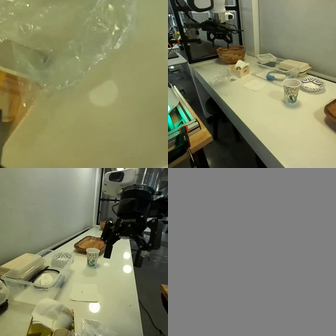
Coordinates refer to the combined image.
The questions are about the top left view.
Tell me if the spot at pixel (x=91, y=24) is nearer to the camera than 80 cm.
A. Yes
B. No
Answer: A
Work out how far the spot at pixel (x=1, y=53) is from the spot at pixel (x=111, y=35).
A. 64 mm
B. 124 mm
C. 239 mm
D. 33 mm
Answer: B
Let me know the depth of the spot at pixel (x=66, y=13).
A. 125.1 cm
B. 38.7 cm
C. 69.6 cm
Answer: B
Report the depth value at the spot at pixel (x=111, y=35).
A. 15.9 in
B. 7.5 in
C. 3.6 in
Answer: A
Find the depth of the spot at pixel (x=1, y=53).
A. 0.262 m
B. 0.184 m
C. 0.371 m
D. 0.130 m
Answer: C
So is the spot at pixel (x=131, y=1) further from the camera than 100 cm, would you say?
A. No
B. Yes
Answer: A
